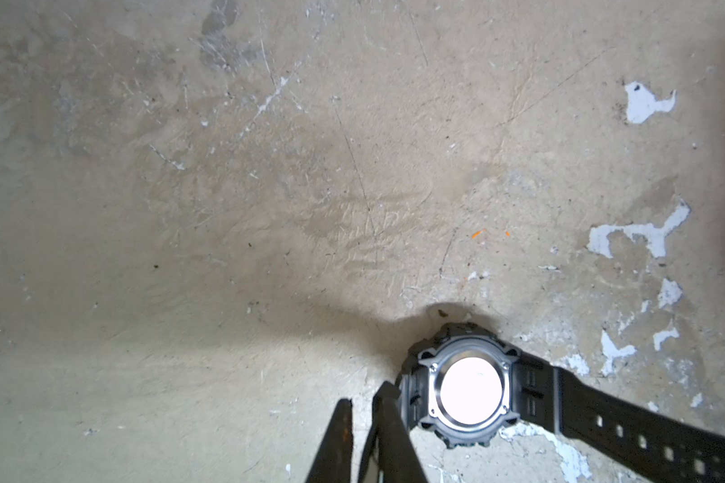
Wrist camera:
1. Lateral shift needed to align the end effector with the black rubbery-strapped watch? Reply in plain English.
For the black rubbery-strapped watch: 3.6 in right.
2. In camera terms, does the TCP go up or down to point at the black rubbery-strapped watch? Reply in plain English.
In the picture, down.
